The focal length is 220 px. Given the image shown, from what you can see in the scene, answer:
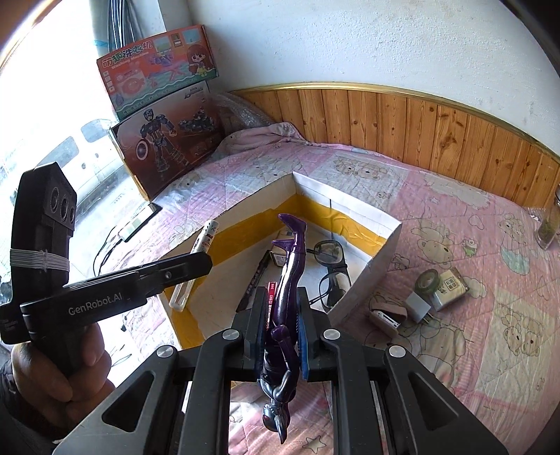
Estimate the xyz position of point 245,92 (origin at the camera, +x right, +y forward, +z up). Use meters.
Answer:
(-0.138, 0.729, 0.591)

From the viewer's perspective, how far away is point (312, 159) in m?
0.653

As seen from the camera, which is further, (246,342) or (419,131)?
(419,131)

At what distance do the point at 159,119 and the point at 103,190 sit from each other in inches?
153.41

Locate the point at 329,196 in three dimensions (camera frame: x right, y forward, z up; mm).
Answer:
(81, 340, 67)

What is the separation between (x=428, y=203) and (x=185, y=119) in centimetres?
86.9

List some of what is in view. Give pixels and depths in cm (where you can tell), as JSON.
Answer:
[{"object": "charger plug", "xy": [418, 308], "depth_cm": 26.4}, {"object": "cable", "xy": [106, 257]}, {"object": "small tin", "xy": [452, 287], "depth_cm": 26.0}, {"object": "tape roll", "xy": [428, 282], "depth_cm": 28.1}, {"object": "box", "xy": [368, 214], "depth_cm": 29.3}, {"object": "beige case", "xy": [387, 317], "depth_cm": 27.2}]

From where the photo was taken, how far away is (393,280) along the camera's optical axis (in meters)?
0.326

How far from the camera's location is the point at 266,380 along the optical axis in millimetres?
92

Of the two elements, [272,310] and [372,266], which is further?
[372,266]

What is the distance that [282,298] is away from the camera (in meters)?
0.099

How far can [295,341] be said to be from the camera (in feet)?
0.319

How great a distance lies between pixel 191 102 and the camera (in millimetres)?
684

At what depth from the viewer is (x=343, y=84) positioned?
0.507 m

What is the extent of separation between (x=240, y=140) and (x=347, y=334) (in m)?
0.817

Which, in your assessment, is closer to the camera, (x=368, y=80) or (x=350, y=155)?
(x=368, y=80)

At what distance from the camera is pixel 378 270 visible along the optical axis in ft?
0.905

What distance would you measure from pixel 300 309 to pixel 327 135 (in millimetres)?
724
